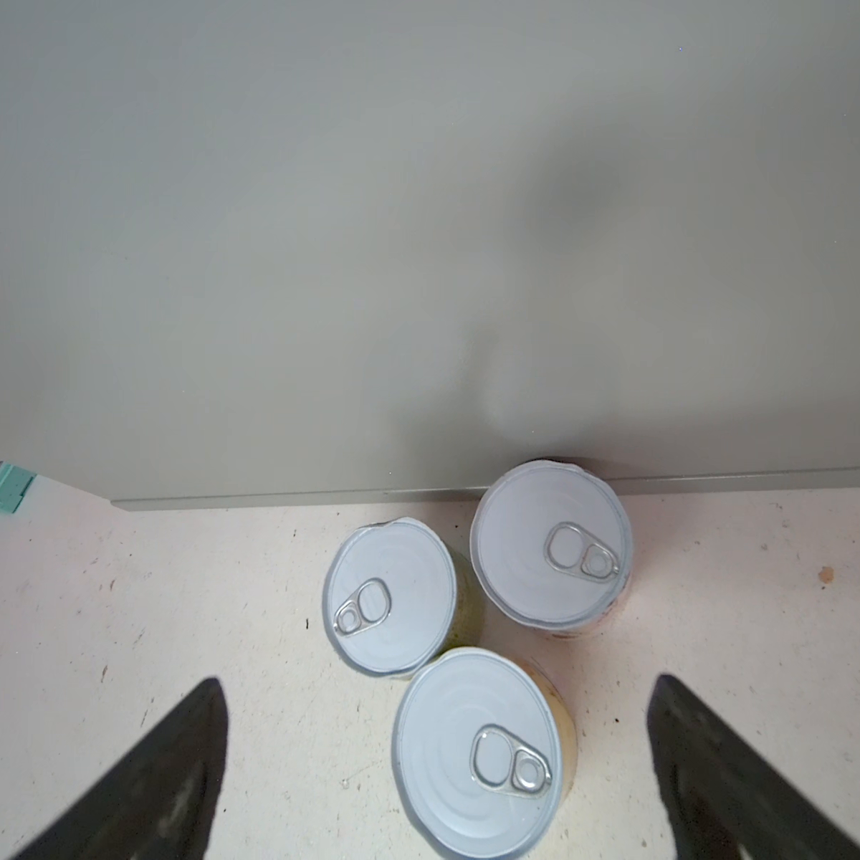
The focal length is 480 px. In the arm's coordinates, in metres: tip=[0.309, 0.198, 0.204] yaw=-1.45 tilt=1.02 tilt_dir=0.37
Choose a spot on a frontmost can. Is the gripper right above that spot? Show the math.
Frontmost can: at (483, 742)
Spot straight below the gripper: (538, 708)
Offset right in the picture ≈ -0.025 m
Offset up in the picture ≈ -0.011 m
Picture right, in the arm's axes = (cos(yaw), sin(yaw)) = (cos(-1.45), sin(-1.45)) = (0.121, -0.993)
Picture up, in the arm's axes = (-sin(yaw), cos(yaw)) = (0.993, 0.121)
Move = offset right · picture right + offset up · picture up = -0.025 · (0.121, -0.993) + (-0.011) · (0.993, 0.121) = (-0.014, 0.023) m
New position = tip + move = (0.309, 0.198) + (-0.014, 0.023) = (0.295, 0.221) m
Distance to move = √((-0.014)² + 0.023²) = 0.027 m
Lined up (within 0.02 m)? 0.027 ≥ 0.02, so no
